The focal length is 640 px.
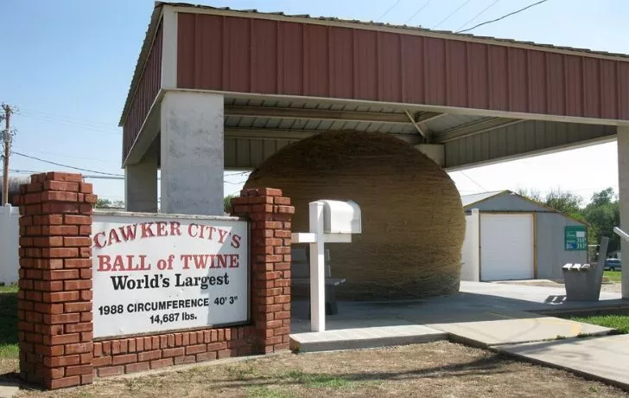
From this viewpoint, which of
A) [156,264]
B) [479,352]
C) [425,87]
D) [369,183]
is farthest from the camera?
[369,183]

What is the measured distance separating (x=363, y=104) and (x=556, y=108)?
4.00 metres

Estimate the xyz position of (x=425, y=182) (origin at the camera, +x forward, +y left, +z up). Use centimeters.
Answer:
(1391, -243, 35)

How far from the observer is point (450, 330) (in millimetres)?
9211

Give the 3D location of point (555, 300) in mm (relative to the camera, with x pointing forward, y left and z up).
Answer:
(13773, -5218, -2201)

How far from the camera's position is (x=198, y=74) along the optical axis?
9164mm

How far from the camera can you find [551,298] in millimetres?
14469

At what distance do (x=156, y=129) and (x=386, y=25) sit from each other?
528 centimetres

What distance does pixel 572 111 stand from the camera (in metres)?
12.2

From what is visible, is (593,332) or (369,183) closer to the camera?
(593,332)

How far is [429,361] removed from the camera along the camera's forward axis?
757 centimetres

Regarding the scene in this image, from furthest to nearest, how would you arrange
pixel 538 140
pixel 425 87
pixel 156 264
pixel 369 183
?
1. pixel 538 140
2. pixel 369 183
3. pixel 425 87
4. pixel 156 264

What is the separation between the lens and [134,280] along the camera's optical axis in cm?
645

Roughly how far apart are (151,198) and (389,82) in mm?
9710

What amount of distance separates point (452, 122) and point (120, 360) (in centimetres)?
1436

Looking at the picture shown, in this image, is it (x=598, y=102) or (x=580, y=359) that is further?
(x=598, y=102)

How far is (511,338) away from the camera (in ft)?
28.3

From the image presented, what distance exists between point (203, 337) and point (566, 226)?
22294mm

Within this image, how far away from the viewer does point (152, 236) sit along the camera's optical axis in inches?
262

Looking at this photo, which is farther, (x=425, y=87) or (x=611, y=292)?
(x=611, y=292)

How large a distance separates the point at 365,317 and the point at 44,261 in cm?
595

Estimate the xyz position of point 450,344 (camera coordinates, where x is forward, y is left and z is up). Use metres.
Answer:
(8.60, -1.84, -1.97)

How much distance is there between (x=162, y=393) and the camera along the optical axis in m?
5.73
